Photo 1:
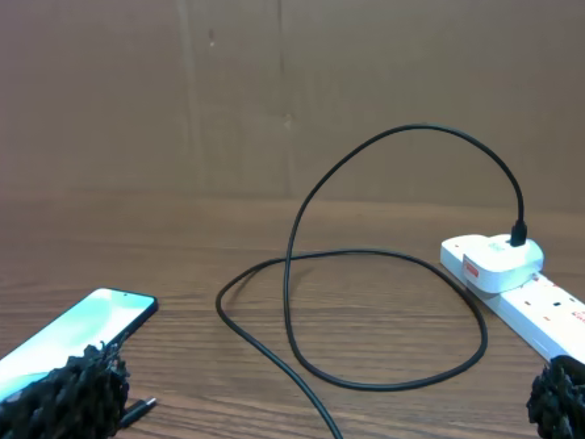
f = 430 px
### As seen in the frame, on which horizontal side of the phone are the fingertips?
right

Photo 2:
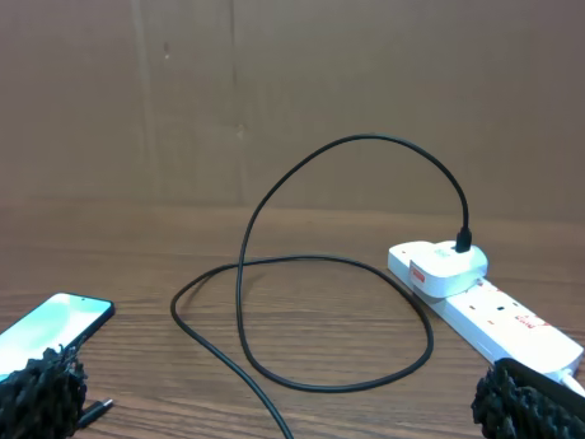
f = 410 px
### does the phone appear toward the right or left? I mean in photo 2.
left

